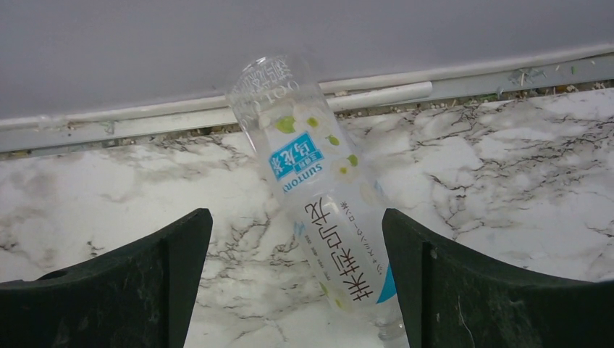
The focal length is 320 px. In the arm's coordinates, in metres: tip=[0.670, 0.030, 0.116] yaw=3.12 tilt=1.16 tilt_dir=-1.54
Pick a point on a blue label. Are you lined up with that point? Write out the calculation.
Blue label: at (290, 159)
Where the gripper would land if lowered straight down: (302, 223)
Gap right in the image ≈ -0.007 m
Gap up in the image ≈ 0.037 m
Image right, in the arm's axes = (cos(yaw), sin(yaw)) = (cos(3.12), sin(3.12)) = (-1.000, 0.022)
Image up, in the arm's axes = (-sin(yaw), cos(yaw)) = (-0.022, -1.000)
Move = gap right * image right + gap up * image up = -0.007 * (-1.000, 0.022) + 0.037 * (-0.022, -1.000) = (0.006, -0.037) m
New position = tip + move = (0.670, 0.030) + (0.006, -0.037) = (0.676, -0.007) m
Distance to move = sqrt(0.006^2 + (-0.037)^2) = 0.037 m
Lined up (within 0.02 m)? 0.037 >= 0.02, so no
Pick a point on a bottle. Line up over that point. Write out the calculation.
Bottle: at (326, 191)
Where the gripper would land if lowered straight down: (302, 223)
Gap right in the image ≈ 0.015 m
Gap up in the image ≈ 0.018 m
Image right, in the arm's axes = (cos(yaw), sin(yaw)) = (cos(3.12), sin(3.12)) = (-1.000, 0.022)
Image up, in the arm's axes = (-sin(yaw), cos(yaw)) = (-0.022, -1.000)
Move = gap right * image right + gap up * image up = 0.015 * (-1.000, 0.022) + 0.018 * (-0.022, -1.000) = (-0.015, -0.018) m
New position = tip + move = (0.670, 0.030) + (-0.015, -0.018) = (0.655, 0.012) m
Distance to move = sqrt((-0.015)^2 + (-0.018)^2) = 0.023 m
Lined up before the move (within 0.02 m)? 0.023 >= 0.02, so no
